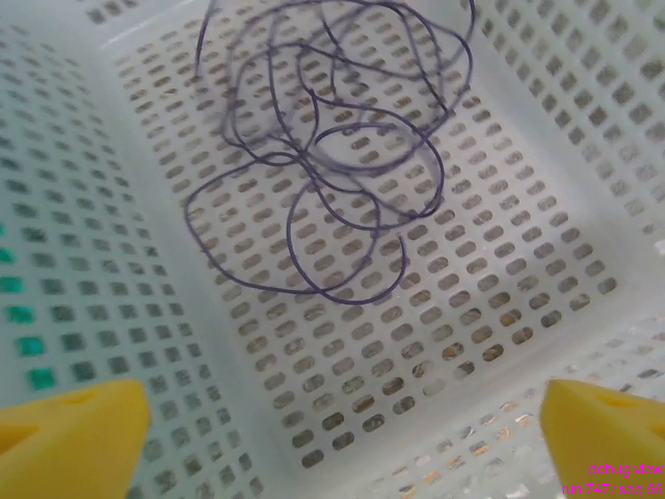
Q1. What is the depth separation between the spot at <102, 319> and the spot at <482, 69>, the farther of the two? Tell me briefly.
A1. About 7.3 cm.

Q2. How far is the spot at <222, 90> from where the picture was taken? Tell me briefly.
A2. Estimated at 23.1 cm.

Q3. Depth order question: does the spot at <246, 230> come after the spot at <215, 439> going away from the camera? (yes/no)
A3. Yes

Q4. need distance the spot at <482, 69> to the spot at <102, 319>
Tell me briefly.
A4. Around 21.8 cm.

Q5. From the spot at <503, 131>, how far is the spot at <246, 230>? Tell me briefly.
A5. roughly 14.3 cm

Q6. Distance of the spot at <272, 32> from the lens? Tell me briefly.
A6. Maybe 23.8 cm.

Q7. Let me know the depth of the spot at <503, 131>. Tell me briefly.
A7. Estimated at 21.2 cm.

